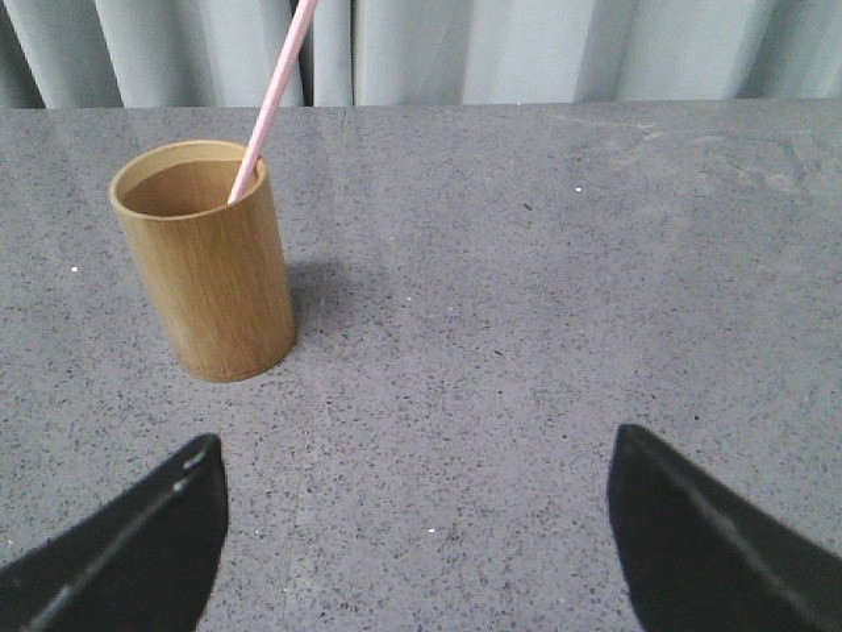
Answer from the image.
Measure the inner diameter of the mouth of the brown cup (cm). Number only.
7.4
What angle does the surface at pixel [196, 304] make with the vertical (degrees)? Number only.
2
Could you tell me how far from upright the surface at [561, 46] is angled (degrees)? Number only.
1
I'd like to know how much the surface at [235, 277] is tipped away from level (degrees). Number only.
88
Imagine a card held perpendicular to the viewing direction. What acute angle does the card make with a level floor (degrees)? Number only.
46
